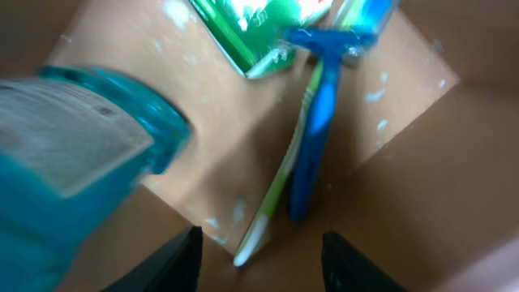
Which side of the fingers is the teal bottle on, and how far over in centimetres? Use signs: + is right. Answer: -5.9
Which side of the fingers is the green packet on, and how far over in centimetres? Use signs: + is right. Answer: -0.6
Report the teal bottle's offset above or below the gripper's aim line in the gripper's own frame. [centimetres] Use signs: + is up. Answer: +3.5
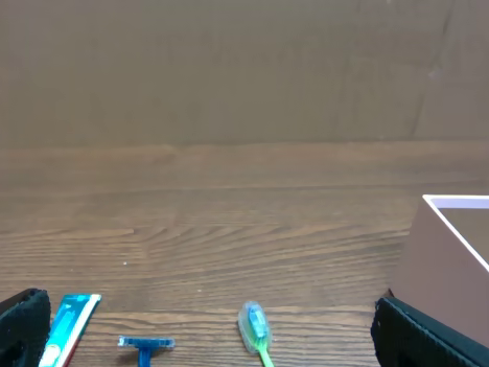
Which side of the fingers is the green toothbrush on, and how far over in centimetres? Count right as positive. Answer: +3.3
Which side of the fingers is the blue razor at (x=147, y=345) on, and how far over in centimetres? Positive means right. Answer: -4.6
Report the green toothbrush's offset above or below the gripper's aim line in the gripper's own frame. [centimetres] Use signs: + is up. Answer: -13.3
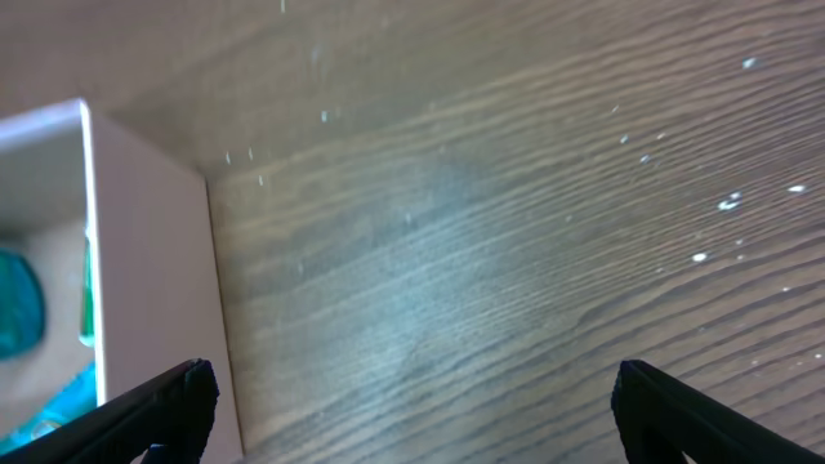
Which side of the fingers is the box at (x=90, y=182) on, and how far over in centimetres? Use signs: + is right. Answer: -14.7
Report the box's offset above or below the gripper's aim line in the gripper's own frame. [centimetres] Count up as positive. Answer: +1.2
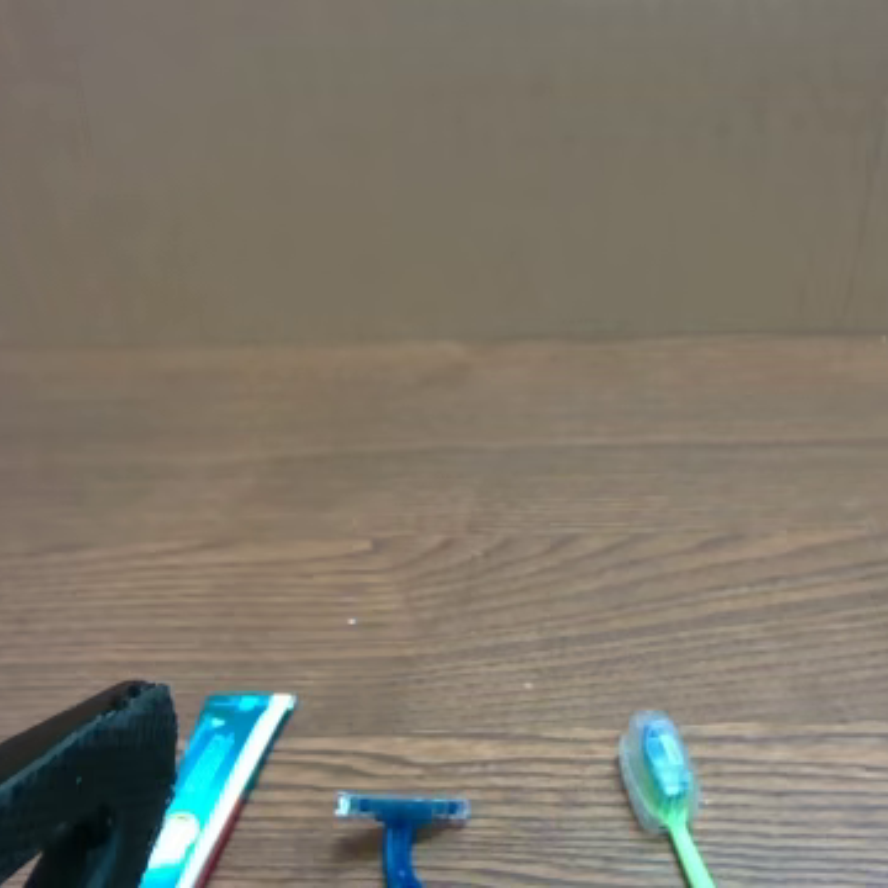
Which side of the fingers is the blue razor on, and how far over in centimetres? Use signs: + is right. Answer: -4.6
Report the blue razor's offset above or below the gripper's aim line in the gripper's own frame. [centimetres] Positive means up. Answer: -14.5
